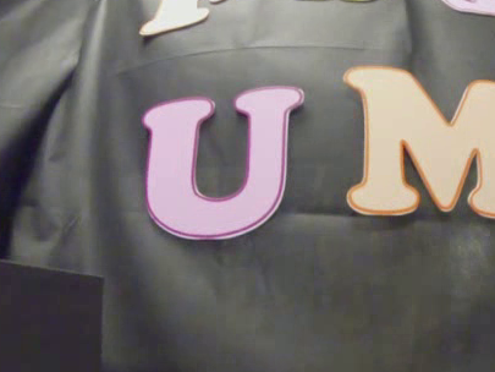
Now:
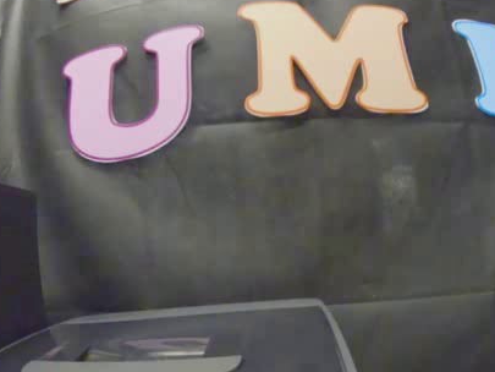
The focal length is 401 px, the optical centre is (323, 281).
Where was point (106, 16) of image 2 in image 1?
[194, 59]
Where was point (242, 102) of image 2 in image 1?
[344, 193]
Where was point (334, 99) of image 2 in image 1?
[445, 199]
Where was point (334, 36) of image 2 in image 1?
[448, 118]
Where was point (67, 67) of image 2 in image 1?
[148, 116]
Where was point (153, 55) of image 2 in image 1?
[245, 117]
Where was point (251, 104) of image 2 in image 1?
[354, 198]
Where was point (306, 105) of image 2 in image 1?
[414, 205]
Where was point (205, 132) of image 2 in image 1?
[298, 222]
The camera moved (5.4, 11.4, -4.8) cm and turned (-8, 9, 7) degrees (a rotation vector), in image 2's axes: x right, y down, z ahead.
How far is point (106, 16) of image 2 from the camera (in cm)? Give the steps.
Same point in image 1: (194, 59)
Lens distortion: too large to triangulate
Depth ≈ 56.9 cm
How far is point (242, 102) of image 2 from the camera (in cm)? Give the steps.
Same point in image 1: (344, 193)
Lens distortion: too large to triangulate
Depth ≈ 61.5 cm
